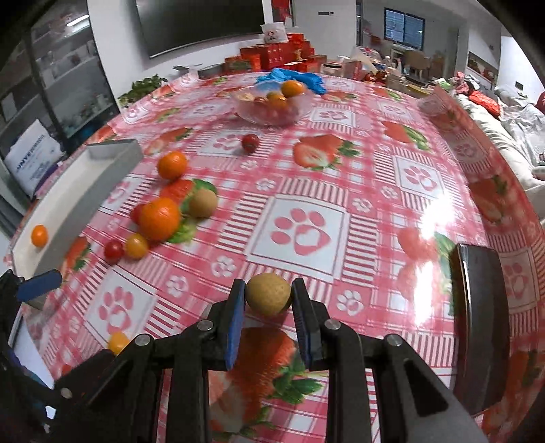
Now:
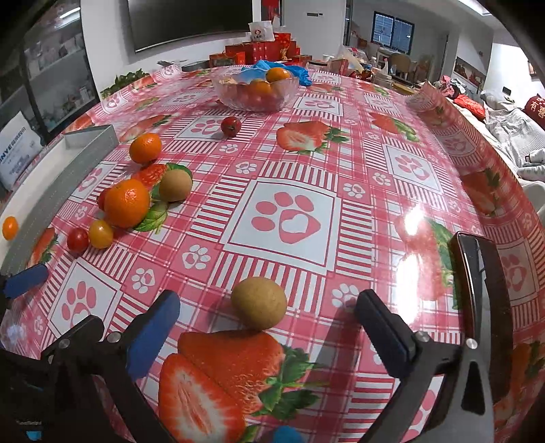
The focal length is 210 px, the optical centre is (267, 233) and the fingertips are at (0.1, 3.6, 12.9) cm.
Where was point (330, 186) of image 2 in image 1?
[340, 201]
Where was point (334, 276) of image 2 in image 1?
[340, 283]
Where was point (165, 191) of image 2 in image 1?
[194, 208]
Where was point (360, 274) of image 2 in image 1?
[363, 282]
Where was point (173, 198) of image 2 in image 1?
[202, 215]
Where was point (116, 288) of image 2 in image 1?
[152, 292]
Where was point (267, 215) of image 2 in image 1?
[284, 229]
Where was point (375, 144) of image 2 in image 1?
[385, 157]
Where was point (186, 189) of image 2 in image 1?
[213, 207]
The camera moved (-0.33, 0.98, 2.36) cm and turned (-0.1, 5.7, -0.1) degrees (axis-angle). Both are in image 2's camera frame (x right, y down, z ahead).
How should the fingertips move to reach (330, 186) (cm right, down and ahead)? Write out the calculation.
In image 1: (340, 201)
Lens distortion: small
With the camera's turn undone = (340, 201) rotated by (0.1, -5.7, 0.1) degrees = (317, 202)
Parallax in y = 202 − 186 = 16 px
Pixels from centre = 202 − 233 = -31 px
Depth = (focal length × move down − pixels from centre × move ahead) ÷ parallax = (210 × 0.98 − (-31) × 2.36) ÷ 16 = (205.8 − (-73.16)) ÷ 16 = 278.96 ÷ 16 = 17.4 cm
Right of the camera ≈ 5.5 cm
Down from the camera ≈ -4.1 cm
Offset = (right, down, depth) − fingertips = (5.5, -4.1, 17.4) − (0.1, 3.6, 12.9) = (5.4, -7.7, 4.5) cm
Would the fingertips close on that exact spot? no
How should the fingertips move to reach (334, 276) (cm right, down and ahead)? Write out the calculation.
In image 1: (340, 283)
Lens distortion: too large to triangulate
Estimated depth ≈ 12.2 cm
Right of the camera ≈ 4.1 cm
Down from the camera ≈ 2.7 cm
Offset = (right, down, depth) − fingertips = (4.1, 2.7, 12.2) − (0.1, 3.6, 12.9) = (4.0, -0.9, -0.7) cm
Would the fingertips close on that exact spot? maybe
